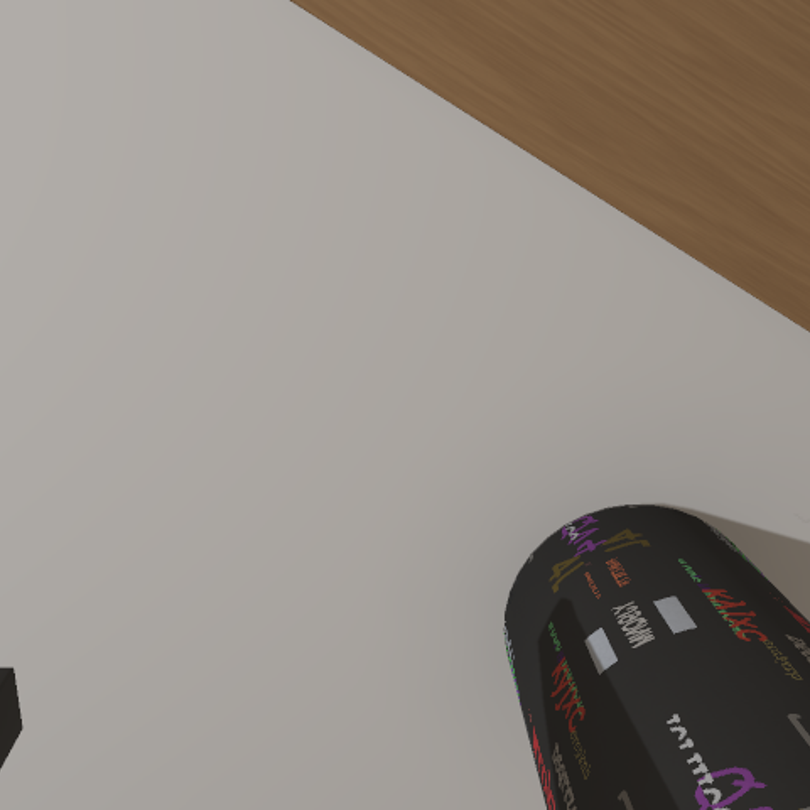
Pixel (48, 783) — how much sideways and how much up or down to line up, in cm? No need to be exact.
left by 10 cm, down by 11 cm
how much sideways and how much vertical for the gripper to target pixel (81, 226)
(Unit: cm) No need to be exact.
left by 8 cm, up by 5 cm
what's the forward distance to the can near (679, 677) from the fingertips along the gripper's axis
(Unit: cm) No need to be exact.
3 cm
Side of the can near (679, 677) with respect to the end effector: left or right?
right
